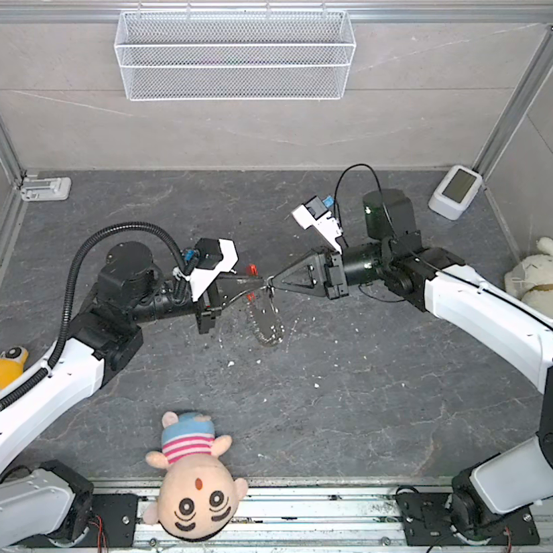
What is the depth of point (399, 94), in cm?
110.6
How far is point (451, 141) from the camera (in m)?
1.208
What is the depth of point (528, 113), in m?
1.107
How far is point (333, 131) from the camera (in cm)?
118.2
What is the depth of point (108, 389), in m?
0.883
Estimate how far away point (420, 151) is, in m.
1.226
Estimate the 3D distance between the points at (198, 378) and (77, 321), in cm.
36.1
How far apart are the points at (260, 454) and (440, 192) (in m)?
0.709
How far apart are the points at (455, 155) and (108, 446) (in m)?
1.040
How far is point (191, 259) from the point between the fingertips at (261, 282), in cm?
15.4
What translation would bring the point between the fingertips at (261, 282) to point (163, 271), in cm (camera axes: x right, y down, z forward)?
-13.0, -2.6, -8.7
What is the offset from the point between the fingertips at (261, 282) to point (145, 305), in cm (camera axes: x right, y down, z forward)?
-15.5, 1.9, -7.2
